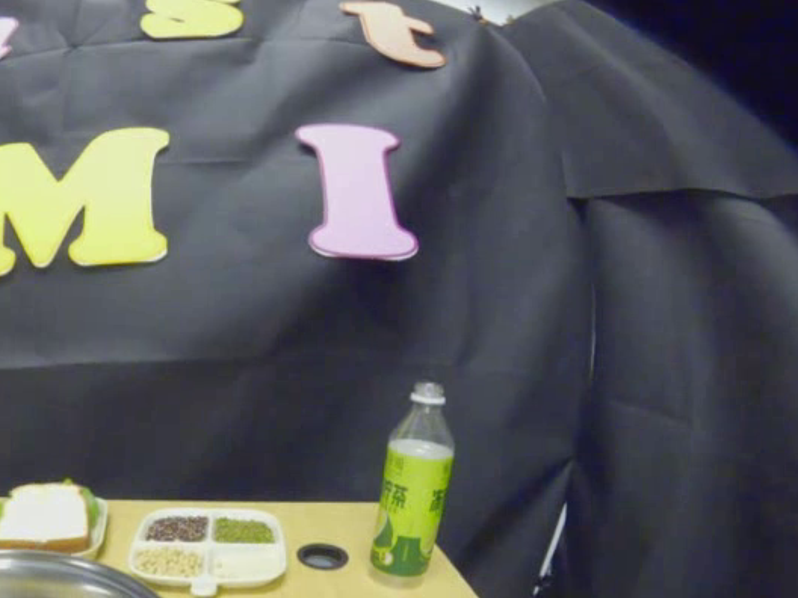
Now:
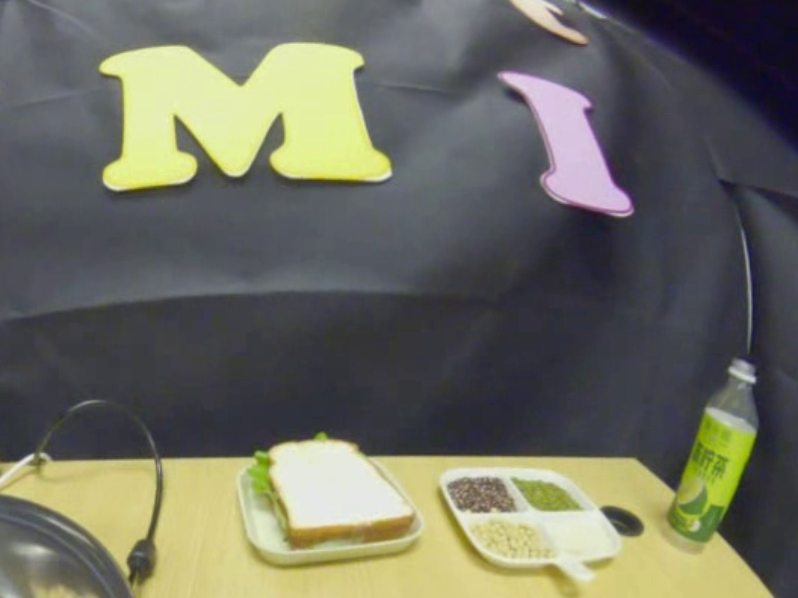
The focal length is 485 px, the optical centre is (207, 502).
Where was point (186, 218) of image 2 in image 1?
[8, 302]
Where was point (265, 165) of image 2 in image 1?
[65, 255]
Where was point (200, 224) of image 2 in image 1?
[17, 307]
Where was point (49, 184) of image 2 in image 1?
out of view
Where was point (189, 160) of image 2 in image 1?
[9, 255]
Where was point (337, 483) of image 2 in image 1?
[48, 515]
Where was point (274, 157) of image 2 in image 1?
[72, 248]
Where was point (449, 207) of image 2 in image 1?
[219, 277]
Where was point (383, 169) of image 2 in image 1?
[158, 250]
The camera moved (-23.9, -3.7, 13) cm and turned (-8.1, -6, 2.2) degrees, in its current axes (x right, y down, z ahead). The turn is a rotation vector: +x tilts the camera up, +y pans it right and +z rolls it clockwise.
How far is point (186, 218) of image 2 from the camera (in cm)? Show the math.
In image 1: (8, 302)
Lens distortion: too large to triangulate
Depth by eye ≈ 50.0 cm
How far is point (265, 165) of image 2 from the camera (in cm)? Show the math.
In image 1: (65, 255)
Lens distortion: too large to triangulate
Depth by eye ≈ 45.7 cm
